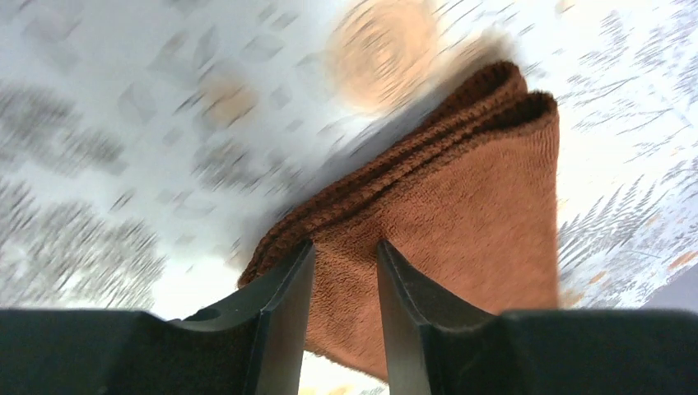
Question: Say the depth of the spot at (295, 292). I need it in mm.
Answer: 98

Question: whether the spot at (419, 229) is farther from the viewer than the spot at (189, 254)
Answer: yes

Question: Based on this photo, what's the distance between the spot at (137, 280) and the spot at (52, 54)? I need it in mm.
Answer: 79

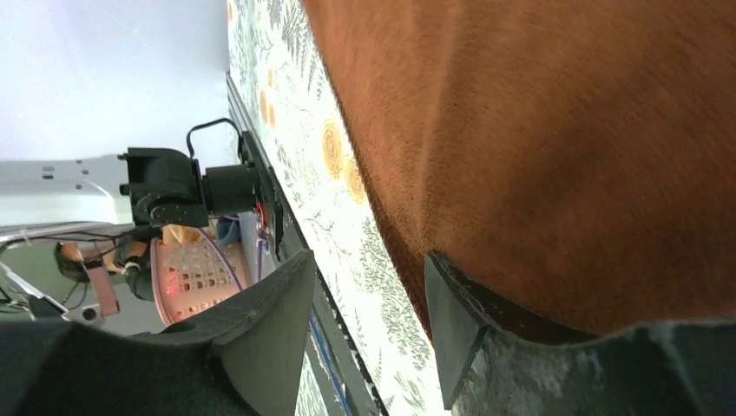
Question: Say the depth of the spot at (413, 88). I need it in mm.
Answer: 152

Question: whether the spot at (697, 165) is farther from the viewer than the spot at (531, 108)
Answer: no

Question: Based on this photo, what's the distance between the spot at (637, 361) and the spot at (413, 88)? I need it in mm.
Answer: 134

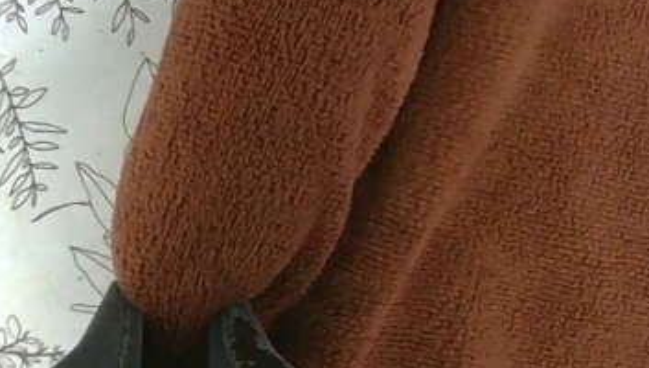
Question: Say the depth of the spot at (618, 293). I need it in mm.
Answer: 172

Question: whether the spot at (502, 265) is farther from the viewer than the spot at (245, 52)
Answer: yes

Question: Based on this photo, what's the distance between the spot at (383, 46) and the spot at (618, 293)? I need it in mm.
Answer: 77

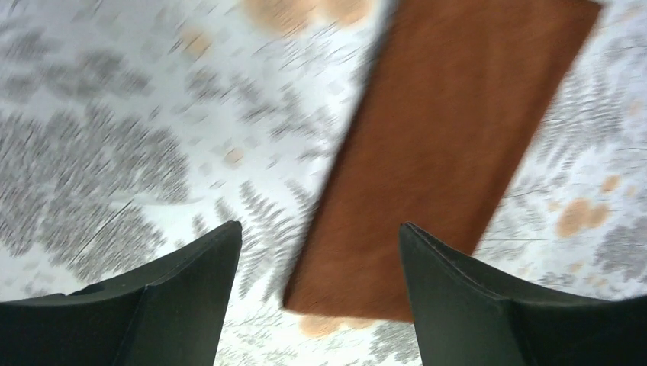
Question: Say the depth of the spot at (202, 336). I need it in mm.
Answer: 104

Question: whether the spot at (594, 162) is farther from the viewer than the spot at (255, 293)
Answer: yes

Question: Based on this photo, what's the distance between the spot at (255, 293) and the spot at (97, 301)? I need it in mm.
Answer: 197

